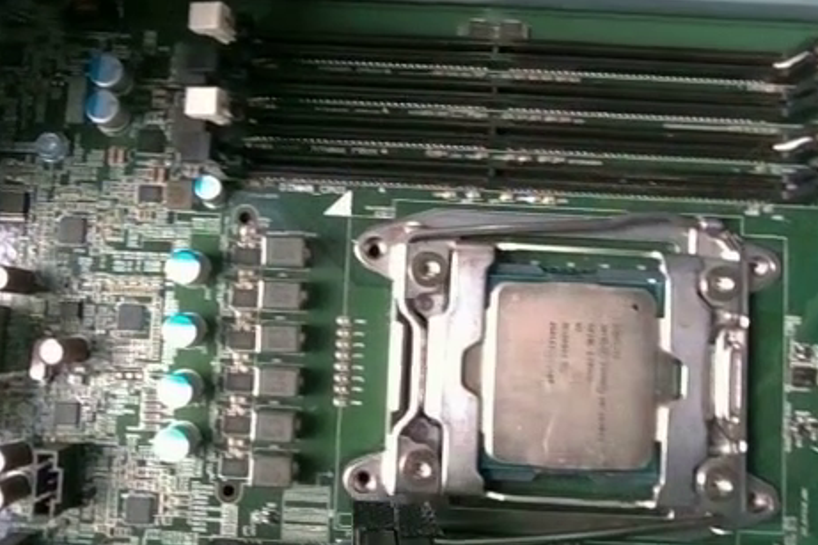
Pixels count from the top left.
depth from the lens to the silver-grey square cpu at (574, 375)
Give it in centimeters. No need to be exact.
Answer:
16
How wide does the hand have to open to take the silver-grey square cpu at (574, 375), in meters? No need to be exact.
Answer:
0.05
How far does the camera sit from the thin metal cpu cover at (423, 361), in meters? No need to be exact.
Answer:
0.16
